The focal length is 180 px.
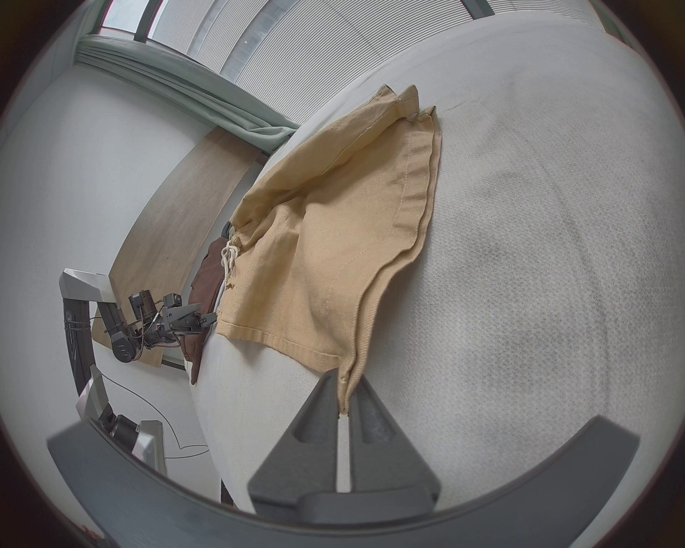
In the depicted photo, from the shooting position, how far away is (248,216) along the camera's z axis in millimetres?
284

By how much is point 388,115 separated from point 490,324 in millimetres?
172

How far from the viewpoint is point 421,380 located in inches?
2.83

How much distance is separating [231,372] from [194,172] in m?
1.190

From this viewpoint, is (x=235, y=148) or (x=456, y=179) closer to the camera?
(x=456, y=179)

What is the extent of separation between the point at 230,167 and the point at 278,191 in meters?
1.150

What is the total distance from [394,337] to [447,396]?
0.038 meters

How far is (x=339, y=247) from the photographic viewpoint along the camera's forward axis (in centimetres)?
12.5

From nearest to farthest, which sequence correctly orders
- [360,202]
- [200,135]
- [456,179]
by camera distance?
1. [456,179]
2. [360,202]
3. [200,135]

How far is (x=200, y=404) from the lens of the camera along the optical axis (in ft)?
0.972

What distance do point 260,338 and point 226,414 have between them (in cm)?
15.2

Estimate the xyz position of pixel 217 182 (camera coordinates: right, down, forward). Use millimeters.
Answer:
(-750, -567, 925)

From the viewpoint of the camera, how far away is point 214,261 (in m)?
0.475

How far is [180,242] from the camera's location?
2.476ft

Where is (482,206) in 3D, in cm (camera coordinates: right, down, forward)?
(7.4, -3.6, 7.9)

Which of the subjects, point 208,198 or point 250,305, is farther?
point 208,198

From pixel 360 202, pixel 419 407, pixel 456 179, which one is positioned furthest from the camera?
pixel 360 202

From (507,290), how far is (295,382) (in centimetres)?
14.4

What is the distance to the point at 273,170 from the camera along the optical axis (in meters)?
0.200

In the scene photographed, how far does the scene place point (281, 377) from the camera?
0.140 metres

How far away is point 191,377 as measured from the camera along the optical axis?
14.72 inches

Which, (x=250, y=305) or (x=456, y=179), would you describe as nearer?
(x=456, y=179)

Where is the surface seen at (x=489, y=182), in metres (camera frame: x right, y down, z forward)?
(0.083, -0.052, 0.079)
